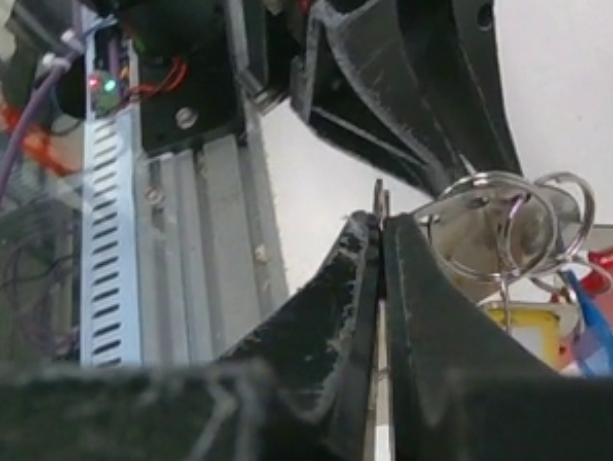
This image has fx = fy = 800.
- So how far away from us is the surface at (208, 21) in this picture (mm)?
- 548 mm
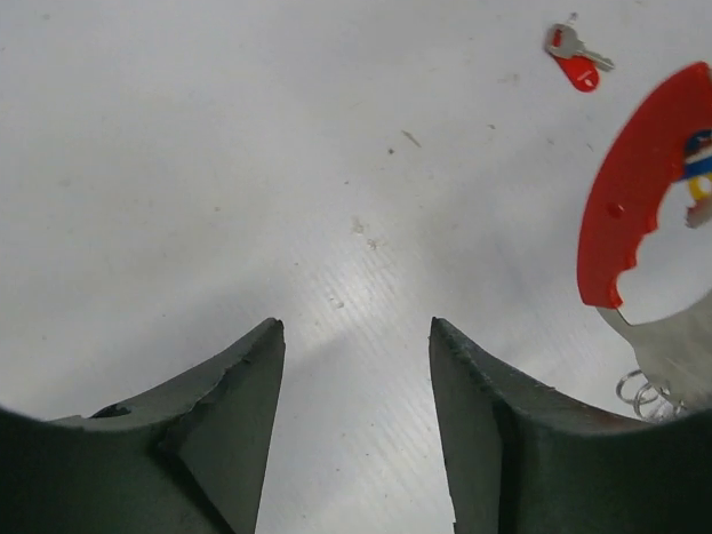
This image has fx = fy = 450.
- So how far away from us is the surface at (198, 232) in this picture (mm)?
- 252 mm
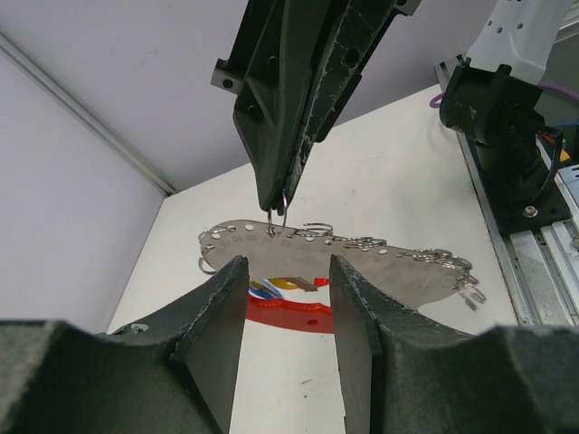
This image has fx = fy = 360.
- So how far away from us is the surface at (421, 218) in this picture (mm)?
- 474 mm
